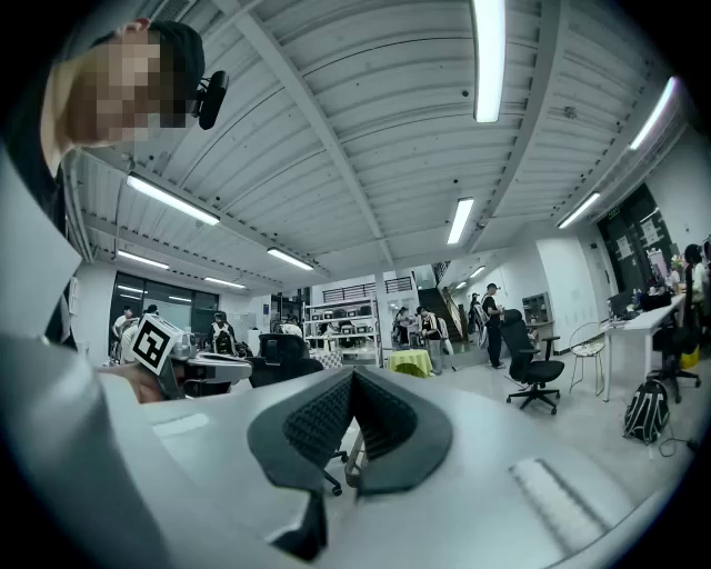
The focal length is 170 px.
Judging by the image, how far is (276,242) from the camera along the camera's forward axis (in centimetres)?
309.6

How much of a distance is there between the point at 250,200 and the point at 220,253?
2054mm

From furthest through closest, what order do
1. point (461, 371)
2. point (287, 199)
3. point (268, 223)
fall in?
point (461, 371)
point (268, 223)
point (287, 199)

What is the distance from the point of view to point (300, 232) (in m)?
2.90

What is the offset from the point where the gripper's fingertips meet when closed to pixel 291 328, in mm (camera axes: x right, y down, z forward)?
(-1055, 662, 2554)

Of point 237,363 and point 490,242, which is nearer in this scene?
point 237,363

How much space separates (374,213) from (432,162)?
1.16m

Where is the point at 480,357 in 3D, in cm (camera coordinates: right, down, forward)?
(303.4, 173.3, 332.1)

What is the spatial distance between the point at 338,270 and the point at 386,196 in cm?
290.3

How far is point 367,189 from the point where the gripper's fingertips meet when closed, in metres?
2.34

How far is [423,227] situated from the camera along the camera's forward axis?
3.01m

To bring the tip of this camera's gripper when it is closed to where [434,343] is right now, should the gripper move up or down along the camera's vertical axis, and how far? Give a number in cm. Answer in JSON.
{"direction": "down", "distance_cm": 116.0}

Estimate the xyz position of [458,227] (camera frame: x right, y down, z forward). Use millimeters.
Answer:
(1548, -879, 2210)

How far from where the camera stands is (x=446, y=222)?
286.2cm

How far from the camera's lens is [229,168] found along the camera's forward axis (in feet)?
4.52

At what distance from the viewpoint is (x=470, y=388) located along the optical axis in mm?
2131

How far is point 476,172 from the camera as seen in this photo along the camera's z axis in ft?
5.48

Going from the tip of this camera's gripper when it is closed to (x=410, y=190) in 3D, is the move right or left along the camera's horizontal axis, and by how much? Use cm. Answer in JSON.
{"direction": "right", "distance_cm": 77.4}

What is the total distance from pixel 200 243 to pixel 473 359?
21.628ft

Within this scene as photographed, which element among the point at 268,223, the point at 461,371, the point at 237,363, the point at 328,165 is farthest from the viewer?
the point at 461,371

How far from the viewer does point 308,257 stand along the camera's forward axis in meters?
3.90

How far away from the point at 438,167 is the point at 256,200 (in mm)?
2405

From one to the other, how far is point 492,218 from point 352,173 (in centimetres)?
247.5

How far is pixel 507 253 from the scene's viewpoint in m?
3.59

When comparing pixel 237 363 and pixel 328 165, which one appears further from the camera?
pixel 328 165

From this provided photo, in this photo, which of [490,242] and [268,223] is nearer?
[268,223]

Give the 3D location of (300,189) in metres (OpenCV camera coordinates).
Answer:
(-0.700, -1.236, 1.921)
